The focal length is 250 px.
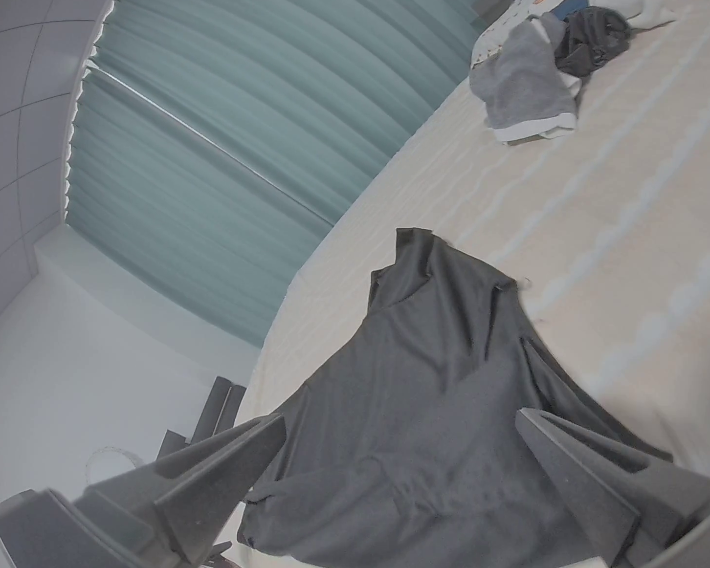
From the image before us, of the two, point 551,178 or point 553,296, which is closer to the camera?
point 553,296

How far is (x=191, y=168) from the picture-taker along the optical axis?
1.580 meters

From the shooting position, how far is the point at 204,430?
71.54 inches

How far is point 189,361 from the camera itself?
2.135m

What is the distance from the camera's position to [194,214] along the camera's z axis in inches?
70.41

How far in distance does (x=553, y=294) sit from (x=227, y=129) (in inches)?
74.80

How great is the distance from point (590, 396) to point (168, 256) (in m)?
2.628

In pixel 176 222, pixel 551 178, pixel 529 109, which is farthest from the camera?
pixel 176 222

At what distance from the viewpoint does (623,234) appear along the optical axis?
119mm

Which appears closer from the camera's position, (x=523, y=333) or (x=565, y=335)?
(x=565, y=335)

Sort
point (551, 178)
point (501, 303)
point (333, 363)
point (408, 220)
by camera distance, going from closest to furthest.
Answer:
point (501, 303), point (551, 178), point (333, 363), point (408, 220)

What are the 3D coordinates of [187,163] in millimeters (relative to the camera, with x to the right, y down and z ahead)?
(-1209, -839, 1557)

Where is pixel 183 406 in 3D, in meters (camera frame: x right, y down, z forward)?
(-1.548, 1.049, 1.907)

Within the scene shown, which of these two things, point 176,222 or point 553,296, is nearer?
point 553,296

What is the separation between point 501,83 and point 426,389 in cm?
40.9

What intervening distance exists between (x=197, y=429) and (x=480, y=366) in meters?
2.457

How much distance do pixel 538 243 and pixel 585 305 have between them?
81 millimetres

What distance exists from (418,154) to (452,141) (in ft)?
0.778

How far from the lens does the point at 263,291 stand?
7.272 feet

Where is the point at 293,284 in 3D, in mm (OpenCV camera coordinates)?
(-376, 0, 1548)

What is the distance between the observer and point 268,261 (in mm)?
2030

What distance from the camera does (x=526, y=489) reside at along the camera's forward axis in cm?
9.7

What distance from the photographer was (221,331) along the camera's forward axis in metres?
2.486
